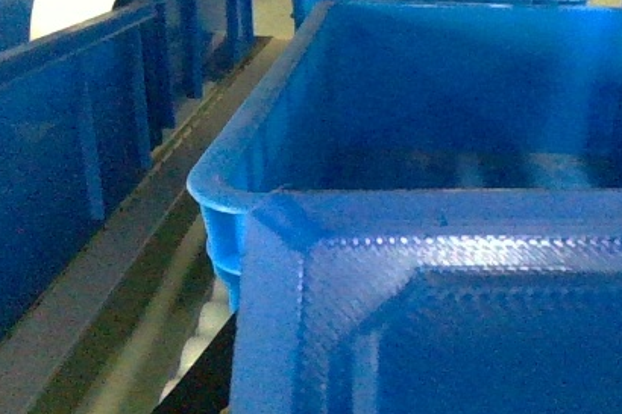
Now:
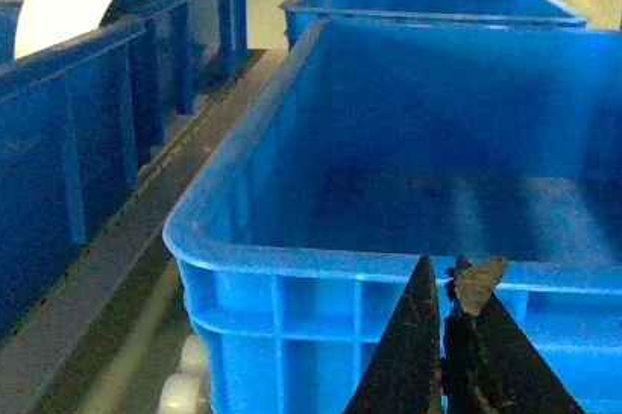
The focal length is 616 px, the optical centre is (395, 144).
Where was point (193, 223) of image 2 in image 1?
[215, 175]
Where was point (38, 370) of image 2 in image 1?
[65, 333]
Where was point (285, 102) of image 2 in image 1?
[295, 75]
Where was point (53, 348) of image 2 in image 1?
[78, 313]
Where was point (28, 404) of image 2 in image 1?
[57, 362]
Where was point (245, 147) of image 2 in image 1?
[258, 113]
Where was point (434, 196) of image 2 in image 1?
[440, 172]
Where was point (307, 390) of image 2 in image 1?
hidden
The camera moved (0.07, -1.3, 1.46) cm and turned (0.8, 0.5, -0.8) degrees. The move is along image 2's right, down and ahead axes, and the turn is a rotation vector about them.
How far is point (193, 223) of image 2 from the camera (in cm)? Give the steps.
In image 1: (215, 175)
Lens distortion: small
With the camera's turn undone = (215, 175) rotated by (-0.8, -0.5, 0.8) degrees = (209, 181)
Parallax in y = 181 - 223 = -42 px
Pixels from centre = 181 - 144 = 37 px
Depth = (focal length * move down - pixels from centre * move ahead) / parallax = (616 * (-1.3) - 37 * 1.46) / (-42) = (-800.8 - 54.02) / (-42) = -854.82 / (-42) = 20.4 cm
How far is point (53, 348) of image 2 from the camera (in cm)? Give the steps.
In image 1: (78, 313)
Lens distortion: small
With the camera's turn undone = (78, 313) rotated by (-0.8, -0.5, 0.8) degrees = (68, 319)
Parallax in y = 319 - 348 = -29 px
Pixels from centre = 319 - 144 = 175 px
Depth = (focal length * move down - pixels from centre * move ahead) / parallax = (616 * (-1.3) - 175 * 1.46) / (-29) = (-800.8 - 255.5) / (-29) = -1056.3 / (-29) = 36.4 cm
